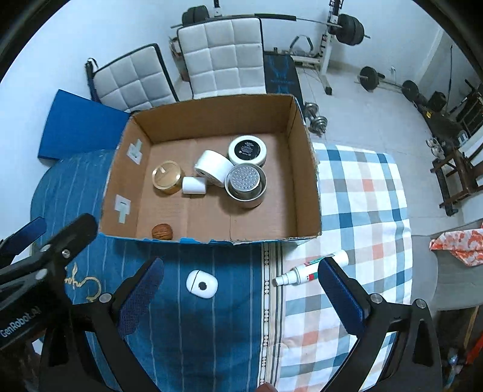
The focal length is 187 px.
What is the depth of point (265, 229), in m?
0.331
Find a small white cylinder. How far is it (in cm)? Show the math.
Position in the image: (194, 185)
Edge pixels: (181, 185), (206, 186)
Size in the image = √((206 - 181)² + (186 - 185)²) = 25 px
Physical size ≈ 4.7 cm
Depth = focal length × physical size / size in the image = 187 × 4.7 / 25 = 35.2 cm
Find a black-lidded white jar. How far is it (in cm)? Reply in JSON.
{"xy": [247, 148], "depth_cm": 35.0}
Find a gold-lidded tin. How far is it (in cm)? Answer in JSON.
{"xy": [167, 176], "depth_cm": 34.7}
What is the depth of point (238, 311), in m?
0.290
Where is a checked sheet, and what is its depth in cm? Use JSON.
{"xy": [362, 193], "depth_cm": 33.6}
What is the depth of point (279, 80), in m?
1.227
